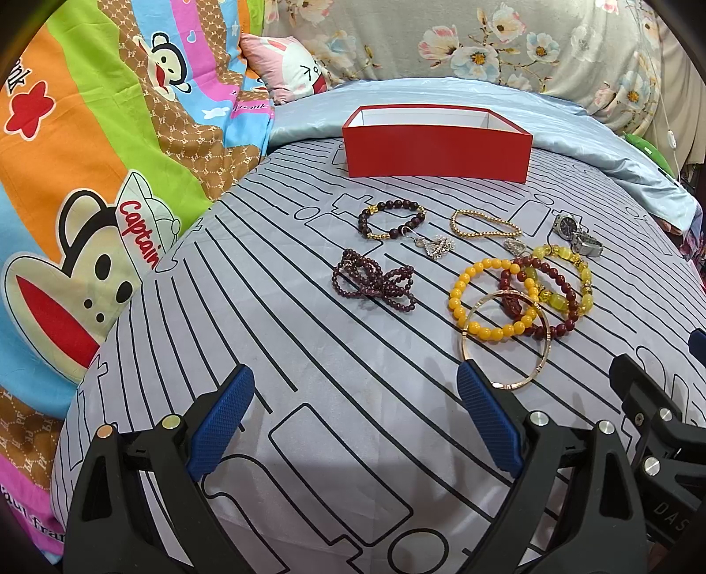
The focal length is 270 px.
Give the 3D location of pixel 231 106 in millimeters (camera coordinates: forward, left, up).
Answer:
(465, 273, 406)

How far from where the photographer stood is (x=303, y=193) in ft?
0.968

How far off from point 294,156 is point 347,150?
0.521ft

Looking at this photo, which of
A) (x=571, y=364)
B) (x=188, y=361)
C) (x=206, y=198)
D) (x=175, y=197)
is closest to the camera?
(x=571, y=364)

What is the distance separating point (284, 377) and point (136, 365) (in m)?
0.126

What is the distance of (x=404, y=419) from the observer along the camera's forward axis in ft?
0.386

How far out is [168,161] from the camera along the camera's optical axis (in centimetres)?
28.5

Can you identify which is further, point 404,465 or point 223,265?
point 223,265

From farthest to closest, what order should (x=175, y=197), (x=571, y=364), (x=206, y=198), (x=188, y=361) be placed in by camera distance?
(x=206, y=198), (x=175, y=197), (x=188, y=361), (x=571, y=364)

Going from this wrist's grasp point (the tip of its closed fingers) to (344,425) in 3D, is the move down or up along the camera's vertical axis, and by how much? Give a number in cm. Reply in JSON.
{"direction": "down", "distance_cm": 3.2}

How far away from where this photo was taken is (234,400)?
0.094 metres

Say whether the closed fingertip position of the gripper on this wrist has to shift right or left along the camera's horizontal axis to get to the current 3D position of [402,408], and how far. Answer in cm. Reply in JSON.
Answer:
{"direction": "right", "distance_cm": 2.4}

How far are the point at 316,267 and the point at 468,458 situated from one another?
0.161 meters

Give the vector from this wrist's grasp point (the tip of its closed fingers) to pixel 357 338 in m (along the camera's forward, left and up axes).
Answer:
(0.024, -0.003, 0.005)

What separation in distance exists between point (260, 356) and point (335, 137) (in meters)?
0.442

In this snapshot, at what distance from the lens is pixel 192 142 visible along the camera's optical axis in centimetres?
34.8

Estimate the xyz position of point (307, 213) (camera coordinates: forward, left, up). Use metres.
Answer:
(0.260, 0.045, 0.073)

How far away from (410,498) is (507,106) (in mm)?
884

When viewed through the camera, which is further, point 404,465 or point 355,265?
point 355,265

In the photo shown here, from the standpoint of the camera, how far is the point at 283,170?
0.362 m

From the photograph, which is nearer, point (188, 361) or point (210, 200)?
point (188, 361)

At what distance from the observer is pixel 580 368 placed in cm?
11.5

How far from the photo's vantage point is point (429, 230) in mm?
218

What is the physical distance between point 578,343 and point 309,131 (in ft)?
1.654

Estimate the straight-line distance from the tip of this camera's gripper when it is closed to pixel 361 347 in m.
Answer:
0.020

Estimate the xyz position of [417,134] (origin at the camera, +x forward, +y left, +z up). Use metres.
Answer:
(0.259, -0.070, 0.167)

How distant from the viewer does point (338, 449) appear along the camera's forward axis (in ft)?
0.363
